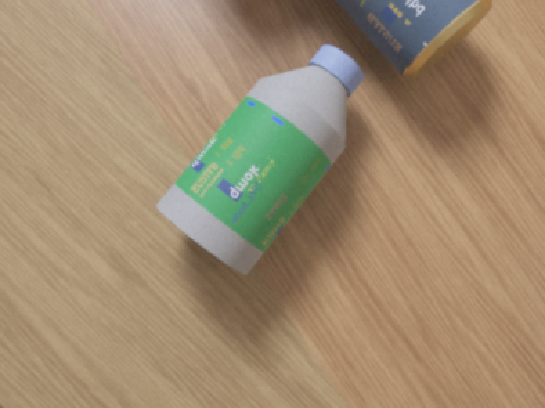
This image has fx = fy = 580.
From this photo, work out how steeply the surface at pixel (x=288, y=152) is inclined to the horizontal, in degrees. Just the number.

21

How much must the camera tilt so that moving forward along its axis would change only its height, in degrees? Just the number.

6

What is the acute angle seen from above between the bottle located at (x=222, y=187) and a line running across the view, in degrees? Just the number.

52

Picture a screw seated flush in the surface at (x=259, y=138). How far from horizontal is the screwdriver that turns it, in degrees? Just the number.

81

